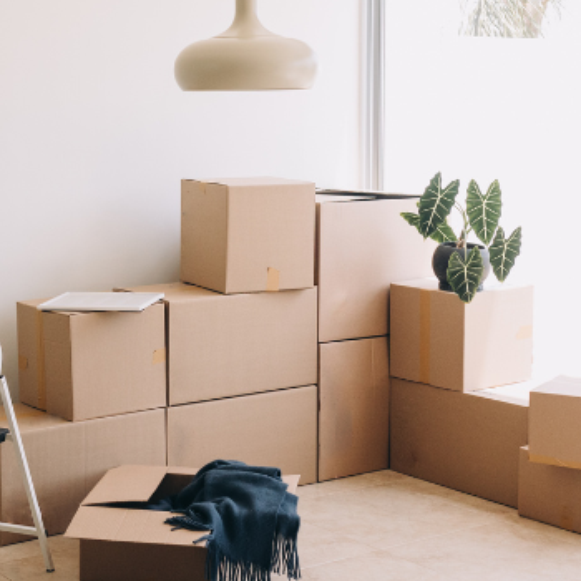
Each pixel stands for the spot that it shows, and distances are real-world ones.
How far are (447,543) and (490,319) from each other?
858 mm

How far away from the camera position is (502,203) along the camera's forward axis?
4184mm

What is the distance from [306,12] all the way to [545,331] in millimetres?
1613

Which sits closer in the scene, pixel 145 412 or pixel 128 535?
pixel 128 535

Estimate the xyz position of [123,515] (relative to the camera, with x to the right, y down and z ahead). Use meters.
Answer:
(-0.46, 0.62, 3.29)

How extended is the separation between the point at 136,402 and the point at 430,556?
105 cm

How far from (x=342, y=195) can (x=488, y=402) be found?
3.28ft

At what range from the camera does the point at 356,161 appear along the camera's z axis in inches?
195

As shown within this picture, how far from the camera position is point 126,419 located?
381 cm

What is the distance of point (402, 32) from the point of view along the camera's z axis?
4.82 metres

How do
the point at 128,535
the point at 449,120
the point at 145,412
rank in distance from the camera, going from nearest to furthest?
the point at 128,535 < the point at 145,412 < the point at 449,120

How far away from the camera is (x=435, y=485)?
4.27m

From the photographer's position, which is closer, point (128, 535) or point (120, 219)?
point (128, 535)

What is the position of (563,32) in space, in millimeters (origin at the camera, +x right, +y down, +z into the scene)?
(983, -927, 4123)

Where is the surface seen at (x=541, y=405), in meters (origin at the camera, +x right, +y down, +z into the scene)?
(0.78, 0.36, 3.65)

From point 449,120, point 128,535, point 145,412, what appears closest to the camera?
point 128,535

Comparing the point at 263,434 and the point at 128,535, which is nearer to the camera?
the point at 128,535

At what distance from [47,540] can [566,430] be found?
63.4 inches

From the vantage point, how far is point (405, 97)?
15.9ft

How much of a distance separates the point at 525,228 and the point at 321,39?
119cm

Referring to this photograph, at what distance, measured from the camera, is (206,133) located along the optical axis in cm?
450

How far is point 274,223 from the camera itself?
4029mm

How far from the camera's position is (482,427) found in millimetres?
4080
